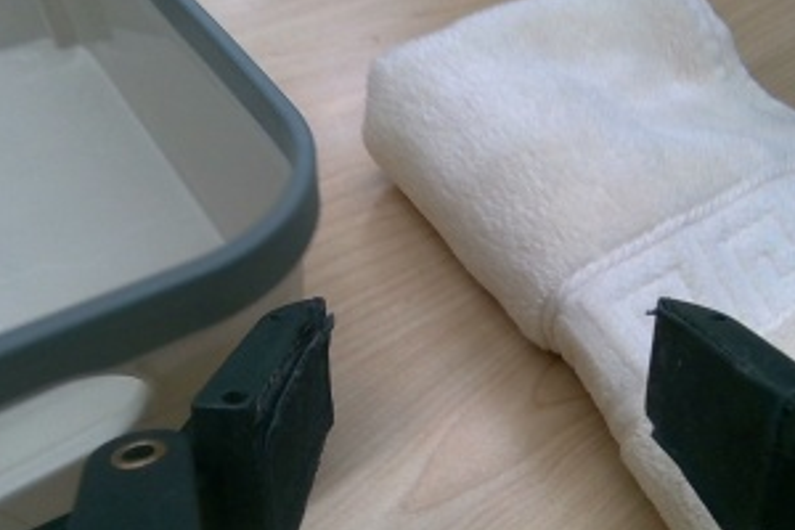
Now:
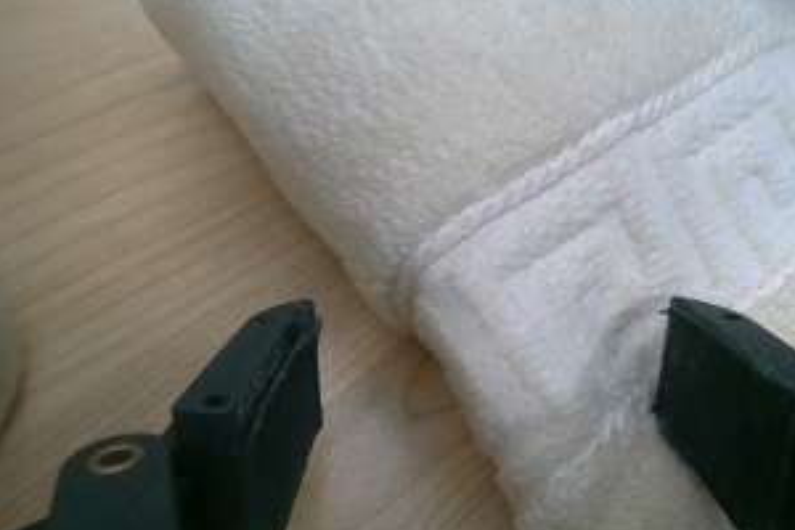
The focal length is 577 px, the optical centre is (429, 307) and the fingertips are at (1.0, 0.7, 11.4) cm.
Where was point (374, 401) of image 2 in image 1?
[511, 396]
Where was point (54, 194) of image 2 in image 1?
[305, 255]
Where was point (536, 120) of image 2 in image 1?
[628, 217]
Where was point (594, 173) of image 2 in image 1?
[662, 248]
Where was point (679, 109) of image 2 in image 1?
[714, 214]
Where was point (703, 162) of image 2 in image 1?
[730, 246]
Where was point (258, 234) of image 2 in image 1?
[433, 286]
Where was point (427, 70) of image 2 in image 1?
[564, 188]
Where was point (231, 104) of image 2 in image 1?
[432, 203]
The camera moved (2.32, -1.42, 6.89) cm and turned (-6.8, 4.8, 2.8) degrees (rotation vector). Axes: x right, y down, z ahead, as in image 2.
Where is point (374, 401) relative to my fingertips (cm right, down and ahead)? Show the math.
In image 1: (511, 396)
Lens distortion: small
Without the rotation = (511, 396) rotated by (6.8, -4.8, -2.8) degrees = (464, 324)
Disparity in x = 464 - 374 = 90 px
Pixels from centre = 464 - 429 = 35 px
Depth = (focal length · move right - pixels from centre · move ahead) / disparity = (577 · 2.32 - 35 · 6.89) / 90 = (1338.64 - 241.15) / 90 = 1097.49 / 90 = 12.2 cm
Right of the camera = (x - centre x) · depth / focal length = (374 - 429) · 12.2 / 577 = -1.2 cm
Down from the camera = (y - centre y) · depth / focal length = (401 - 307) · 12.2 / 577 = 2.0 cm
Offset = (right, down, depth) - fingertips = (-1.2, 2.0, 12.2) - (1.0, 0.7, 11.4) = (-2.2, 1.3, 0.8) cm
Would closing now pinch that exact spot? maybe
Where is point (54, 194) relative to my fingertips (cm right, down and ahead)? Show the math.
In image 1: (305, 255)
Lens distortion: small
Without the rotation = (305, 255) rotated by (6.8, -4.8, -2.8) degrees = (246, 191)
Disparity in x = 246 - 54 = 192 px
Pixels from centre = 246 - 429 = -183 px
Depth = (focal length · move right - pixels from centre · move ahead) / disparity = (577 · 2.32 - (-183) · 6.89) / 192 = (1338.64 - (-1260.87)) / 192 = 2599.51 / 192 = 13.5 cm
Right of the camera = (x - centre x) · depth / focal length = (54 - 429) · 13.5 / 577 = -8.8 cm
Down from the camera = (y - centre y) · depth / focal length = (194 - 307) · 13.5 / 577 = -2.6 cm
Offset = (right, down, depth) - fingertips = (-8.8, -2.6, 13.5) - (1.0, 0.7, 11.4) = (-9.8, -3.3, 2.1) cm
Would closing now pinch that exact spot? no
